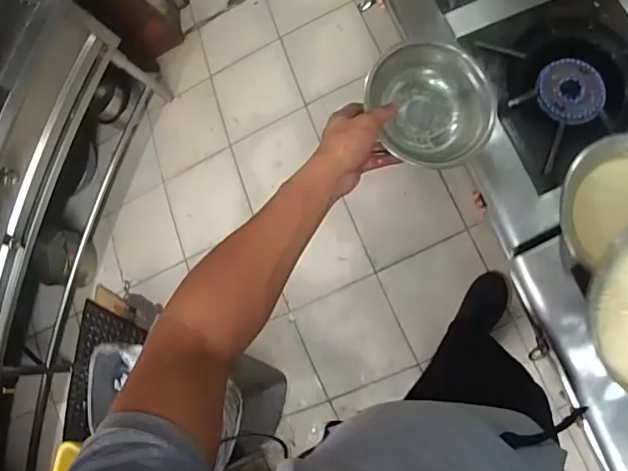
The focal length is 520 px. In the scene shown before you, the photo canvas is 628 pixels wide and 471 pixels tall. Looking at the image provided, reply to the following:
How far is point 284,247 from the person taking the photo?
0.49 meters

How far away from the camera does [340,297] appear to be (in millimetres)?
1567

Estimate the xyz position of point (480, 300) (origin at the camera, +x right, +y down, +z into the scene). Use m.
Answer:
(0.446, 0.187, 1.353)

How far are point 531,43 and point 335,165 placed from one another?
46.3 centimetres

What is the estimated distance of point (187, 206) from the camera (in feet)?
6.02

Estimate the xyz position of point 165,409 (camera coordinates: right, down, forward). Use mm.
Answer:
(-103, 118, 323)

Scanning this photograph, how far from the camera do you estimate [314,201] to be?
52.2 cm

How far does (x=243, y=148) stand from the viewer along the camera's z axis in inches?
70.49

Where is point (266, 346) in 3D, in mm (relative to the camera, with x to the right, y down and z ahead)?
(-160, 357, 1637)

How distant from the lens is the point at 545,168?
2.310 feet

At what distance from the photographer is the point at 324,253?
61.95 inches

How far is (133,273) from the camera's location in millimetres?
1894

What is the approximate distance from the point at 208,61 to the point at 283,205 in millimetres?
1584

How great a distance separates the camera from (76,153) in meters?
2.02
